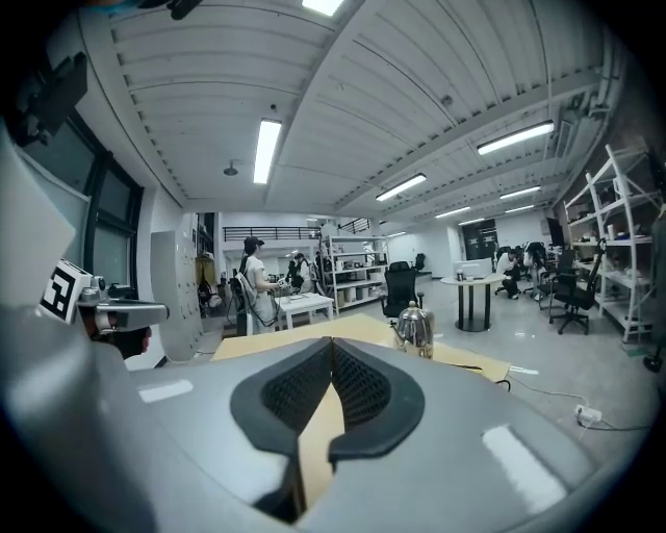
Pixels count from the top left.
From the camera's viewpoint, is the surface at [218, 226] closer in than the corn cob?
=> This photo doesn't show any corn cob.
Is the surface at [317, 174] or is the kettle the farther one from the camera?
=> That would be the surface at [317, 174].
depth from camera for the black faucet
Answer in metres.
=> This image doesn't seem to have a black faucet in it.
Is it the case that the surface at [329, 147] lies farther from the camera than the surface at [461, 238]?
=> No.
